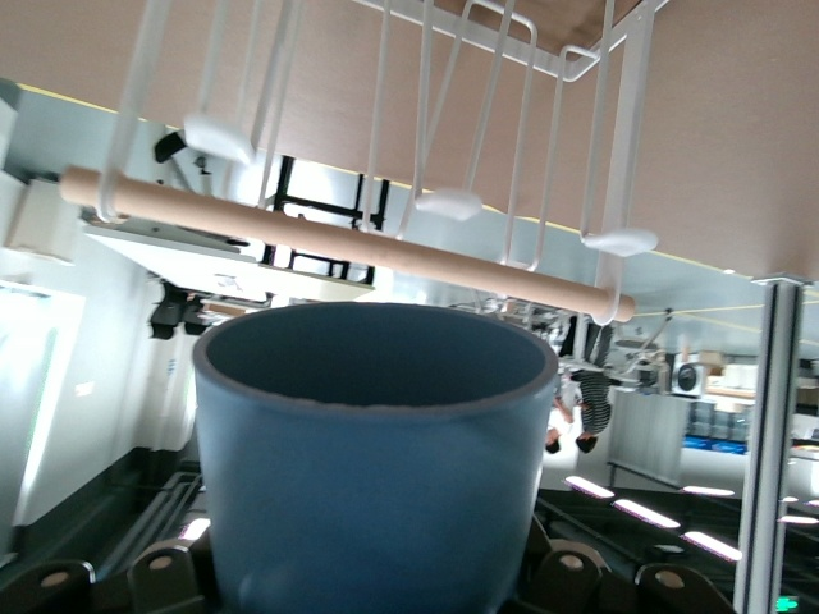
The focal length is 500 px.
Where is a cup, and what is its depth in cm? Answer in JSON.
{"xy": [371, 461], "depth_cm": 7.5}
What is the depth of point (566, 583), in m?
0.100
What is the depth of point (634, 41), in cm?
27.0
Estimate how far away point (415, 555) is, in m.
0.081
